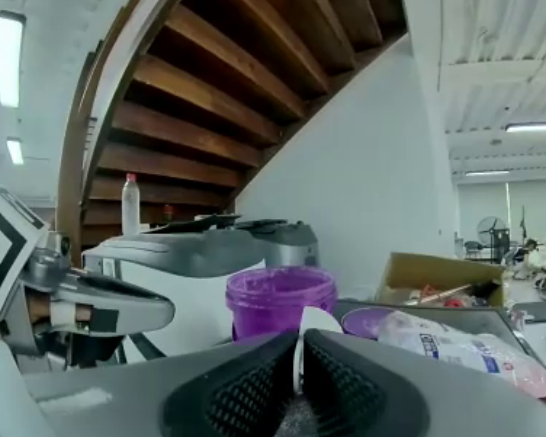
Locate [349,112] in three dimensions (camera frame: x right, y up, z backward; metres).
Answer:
(0.543, 0.788, -1.460)

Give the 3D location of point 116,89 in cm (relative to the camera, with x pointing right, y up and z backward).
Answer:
(-71.3, 57.0, -81.5)

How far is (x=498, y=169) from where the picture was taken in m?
2.73

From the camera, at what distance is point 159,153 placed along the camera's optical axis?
1393mm

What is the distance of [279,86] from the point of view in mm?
1330

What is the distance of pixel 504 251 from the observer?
318.3cm

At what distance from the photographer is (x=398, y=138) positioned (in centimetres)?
130.7

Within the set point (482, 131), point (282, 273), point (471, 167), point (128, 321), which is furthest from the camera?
point (471, 167)

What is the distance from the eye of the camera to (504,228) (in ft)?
10.26

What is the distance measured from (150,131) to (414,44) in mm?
1812

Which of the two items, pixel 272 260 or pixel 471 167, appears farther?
pixel 471 167

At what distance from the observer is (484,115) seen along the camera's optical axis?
2015 mm

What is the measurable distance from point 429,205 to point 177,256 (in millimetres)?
1458

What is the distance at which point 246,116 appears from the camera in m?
1.42

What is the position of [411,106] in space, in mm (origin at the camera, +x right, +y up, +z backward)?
(941, 794, -1246)

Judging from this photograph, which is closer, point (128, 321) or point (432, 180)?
point (128, 321)

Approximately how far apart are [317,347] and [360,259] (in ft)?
5.06

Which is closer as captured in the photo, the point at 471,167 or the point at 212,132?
the point at 212,132

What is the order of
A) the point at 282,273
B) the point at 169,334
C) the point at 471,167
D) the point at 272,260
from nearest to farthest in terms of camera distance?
the point at 282,273, the point at 169,334, the point at 272,260, the point at 471,167

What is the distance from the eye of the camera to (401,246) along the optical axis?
1.33 meters

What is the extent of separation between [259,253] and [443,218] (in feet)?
4.29

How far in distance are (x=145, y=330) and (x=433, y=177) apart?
5.272 feet

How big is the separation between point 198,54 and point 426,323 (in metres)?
1.31
